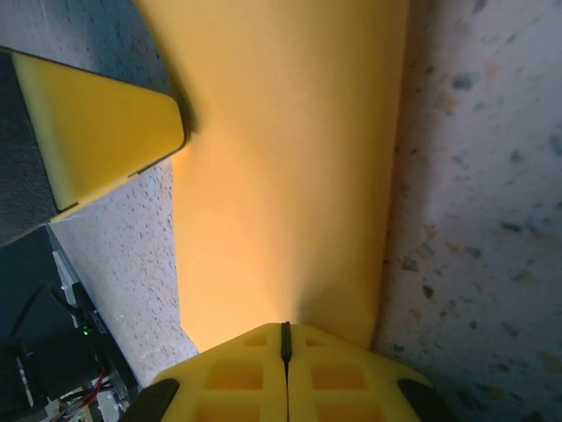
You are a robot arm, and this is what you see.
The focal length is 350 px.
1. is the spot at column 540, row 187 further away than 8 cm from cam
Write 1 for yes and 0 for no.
0
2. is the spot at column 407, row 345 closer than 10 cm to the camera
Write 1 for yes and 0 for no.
1
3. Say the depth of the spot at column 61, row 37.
20.0 cm
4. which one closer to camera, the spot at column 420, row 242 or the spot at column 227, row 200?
the spot at column 420, row 242
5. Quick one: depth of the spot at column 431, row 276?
6.1 cm
